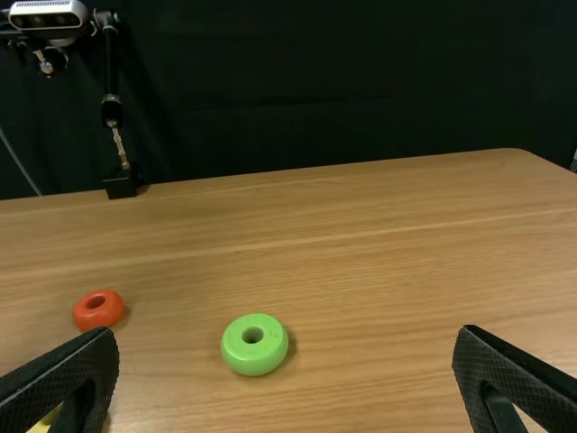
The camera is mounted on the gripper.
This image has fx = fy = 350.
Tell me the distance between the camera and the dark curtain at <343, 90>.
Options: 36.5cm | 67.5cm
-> 67.5cm
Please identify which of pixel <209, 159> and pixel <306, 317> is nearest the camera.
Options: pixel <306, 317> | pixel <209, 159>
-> pixel <306, 317>
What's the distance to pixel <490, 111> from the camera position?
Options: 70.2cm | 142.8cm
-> 70.2cm
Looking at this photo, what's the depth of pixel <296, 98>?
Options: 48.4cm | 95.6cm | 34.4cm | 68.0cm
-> 68.0cm
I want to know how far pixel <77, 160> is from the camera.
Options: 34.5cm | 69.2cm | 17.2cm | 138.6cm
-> 69.2cm
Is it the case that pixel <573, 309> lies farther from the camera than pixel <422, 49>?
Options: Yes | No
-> No
